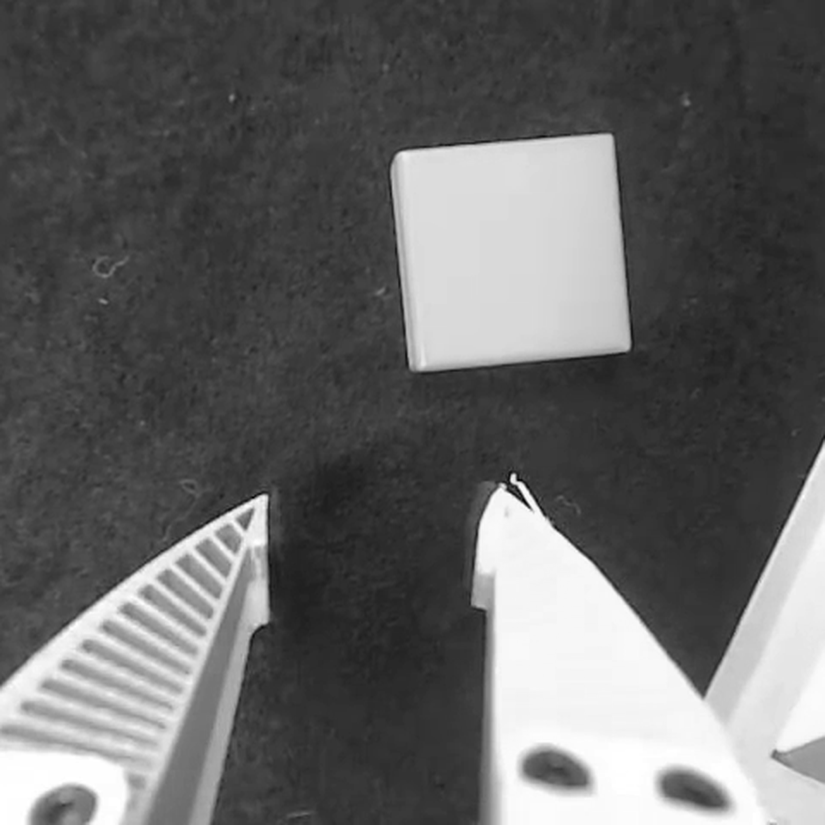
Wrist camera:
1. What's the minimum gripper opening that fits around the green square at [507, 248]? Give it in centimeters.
3.6 cm
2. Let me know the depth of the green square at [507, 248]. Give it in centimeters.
12.4 cm
